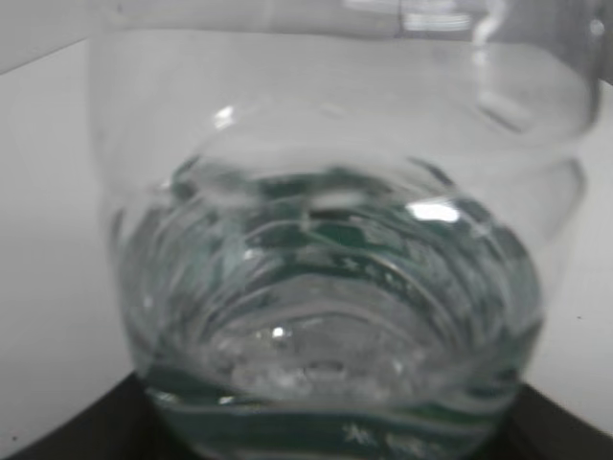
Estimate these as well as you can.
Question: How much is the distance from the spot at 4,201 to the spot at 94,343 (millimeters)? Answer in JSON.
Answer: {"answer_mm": 135}

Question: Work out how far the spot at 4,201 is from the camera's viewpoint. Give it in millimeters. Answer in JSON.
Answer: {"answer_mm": 263}

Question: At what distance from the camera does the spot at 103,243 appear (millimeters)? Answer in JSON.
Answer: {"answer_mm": 231}

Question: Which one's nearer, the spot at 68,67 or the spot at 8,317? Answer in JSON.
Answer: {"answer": "spot at 8,317"}

